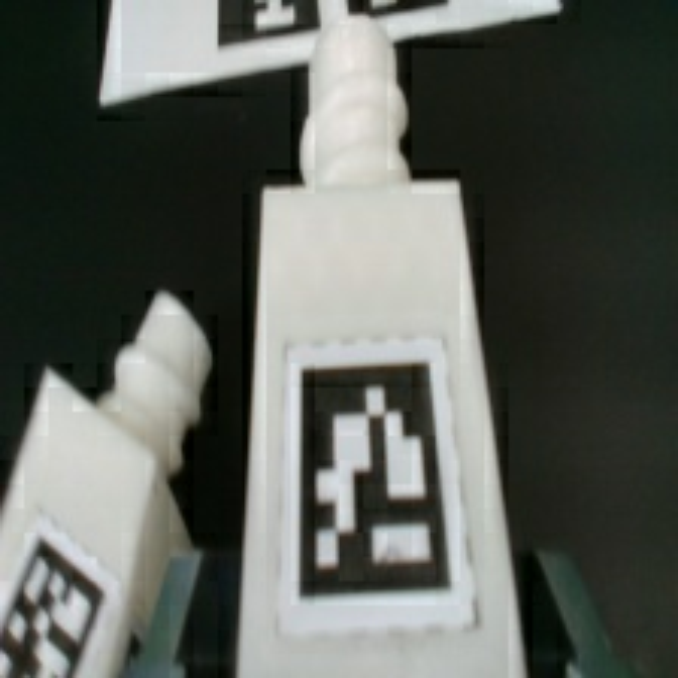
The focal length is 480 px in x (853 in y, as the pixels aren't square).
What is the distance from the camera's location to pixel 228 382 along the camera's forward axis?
0.545ft

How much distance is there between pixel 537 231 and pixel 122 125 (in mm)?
175

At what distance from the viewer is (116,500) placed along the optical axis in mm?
114

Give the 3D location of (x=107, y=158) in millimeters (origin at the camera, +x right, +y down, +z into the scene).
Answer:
(-100, -42, 203)

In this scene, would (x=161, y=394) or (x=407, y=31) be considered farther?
(x=407, y=31)

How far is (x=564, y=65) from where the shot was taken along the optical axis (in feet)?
0.695

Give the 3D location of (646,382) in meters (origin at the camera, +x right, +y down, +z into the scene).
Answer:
(0.101, 0.009, 0.160)

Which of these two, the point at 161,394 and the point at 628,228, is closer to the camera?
the point at 161,394

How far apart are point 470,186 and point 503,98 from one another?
0.034 meters

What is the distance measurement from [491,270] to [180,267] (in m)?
0.118

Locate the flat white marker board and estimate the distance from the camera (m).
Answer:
(183, 46), 0.226 m

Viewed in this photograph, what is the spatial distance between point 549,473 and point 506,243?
0.053 metres

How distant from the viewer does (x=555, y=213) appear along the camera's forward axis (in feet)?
0.607

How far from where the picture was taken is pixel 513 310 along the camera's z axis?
171 mm

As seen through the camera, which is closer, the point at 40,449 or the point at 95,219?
the point at 40,449

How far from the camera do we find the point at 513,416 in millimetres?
158

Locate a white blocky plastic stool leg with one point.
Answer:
[370,364]

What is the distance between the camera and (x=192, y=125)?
0.208 metres

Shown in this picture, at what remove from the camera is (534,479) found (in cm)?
15.1
